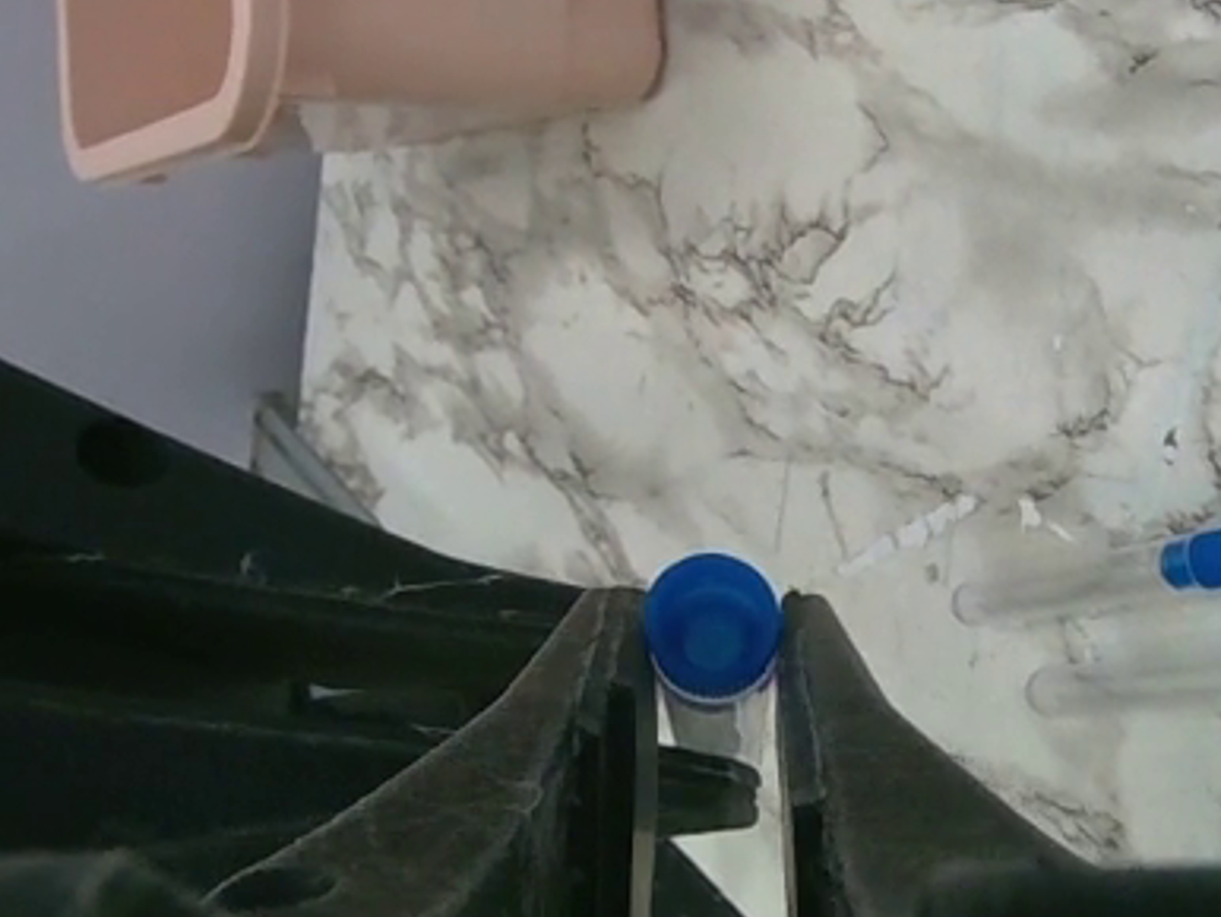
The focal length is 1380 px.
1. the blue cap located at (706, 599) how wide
1.2 cm.
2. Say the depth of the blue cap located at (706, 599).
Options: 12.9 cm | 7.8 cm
12.9 cm
